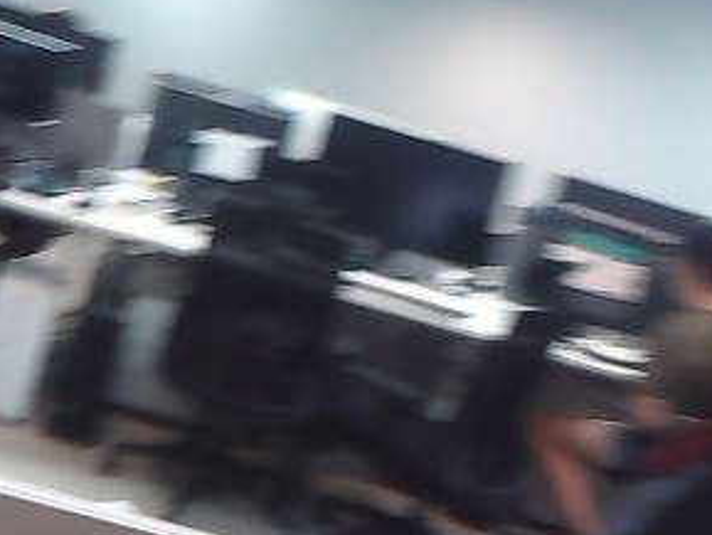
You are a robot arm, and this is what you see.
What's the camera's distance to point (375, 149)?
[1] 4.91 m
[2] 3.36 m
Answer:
2
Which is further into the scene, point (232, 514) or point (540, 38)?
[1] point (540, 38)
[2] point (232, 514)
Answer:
1
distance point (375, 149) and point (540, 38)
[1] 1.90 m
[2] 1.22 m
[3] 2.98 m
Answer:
1
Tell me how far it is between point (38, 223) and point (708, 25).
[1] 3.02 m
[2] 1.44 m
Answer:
1
